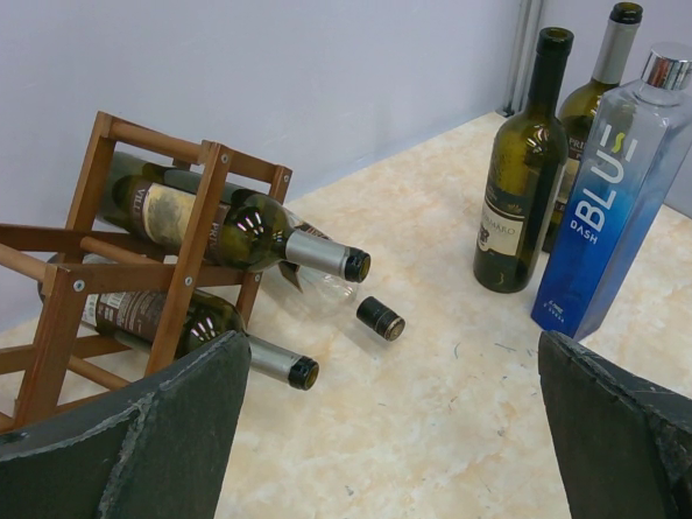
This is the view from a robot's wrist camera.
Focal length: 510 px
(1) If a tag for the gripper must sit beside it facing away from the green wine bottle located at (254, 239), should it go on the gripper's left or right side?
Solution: right
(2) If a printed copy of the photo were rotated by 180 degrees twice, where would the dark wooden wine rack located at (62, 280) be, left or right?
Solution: left
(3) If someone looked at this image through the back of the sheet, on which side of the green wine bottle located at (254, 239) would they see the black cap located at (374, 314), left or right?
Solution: left
